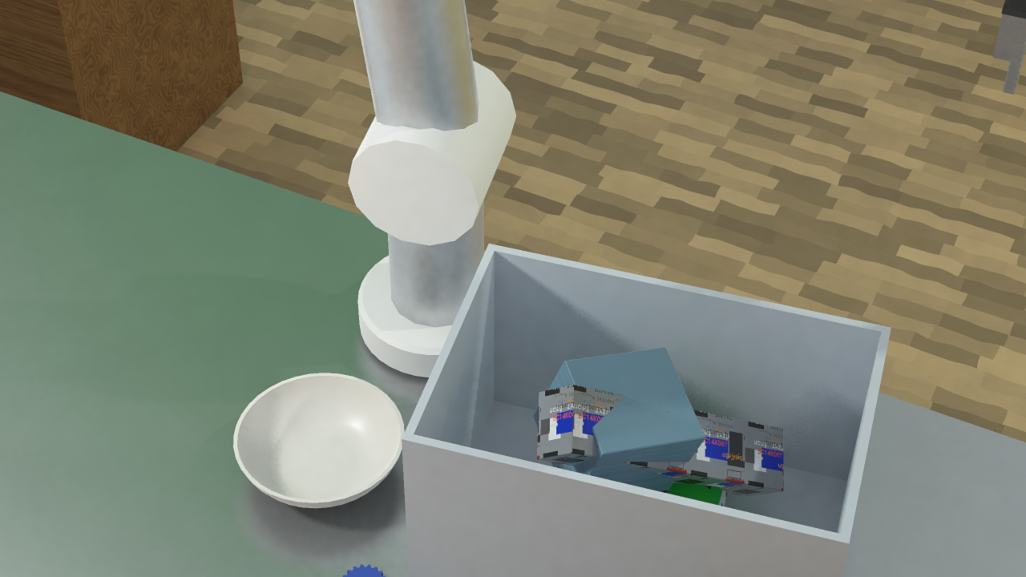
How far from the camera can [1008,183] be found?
288.5cm

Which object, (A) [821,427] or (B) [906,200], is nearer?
(A) [821,427]

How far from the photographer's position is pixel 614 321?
131.7 centimetres

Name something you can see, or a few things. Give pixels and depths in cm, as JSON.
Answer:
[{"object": "bowl", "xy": [319, 439], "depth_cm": 138.6}]

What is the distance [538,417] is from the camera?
120.7 centimetres

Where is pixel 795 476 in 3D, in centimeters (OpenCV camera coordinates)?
(22.0, 14.7, 136.6)

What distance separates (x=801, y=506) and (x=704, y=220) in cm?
149.6

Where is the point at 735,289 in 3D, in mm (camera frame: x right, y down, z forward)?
(343, 2, 2700)

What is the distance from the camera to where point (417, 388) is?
1432 millimetres

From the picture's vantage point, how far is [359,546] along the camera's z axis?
1317 mm

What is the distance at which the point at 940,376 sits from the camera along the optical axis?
257.5cm

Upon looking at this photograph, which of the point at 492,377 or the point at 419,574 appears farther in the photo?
the point at 492,377

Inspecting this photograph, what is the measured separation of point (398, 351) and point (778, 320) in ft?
1.070

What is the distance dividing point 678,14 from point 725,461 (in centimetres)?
205.9

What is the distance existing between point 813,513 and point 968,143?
5.754 feet

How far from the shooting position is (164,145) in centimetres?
287.4

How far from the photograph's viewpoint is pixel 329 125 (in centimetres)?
297.4
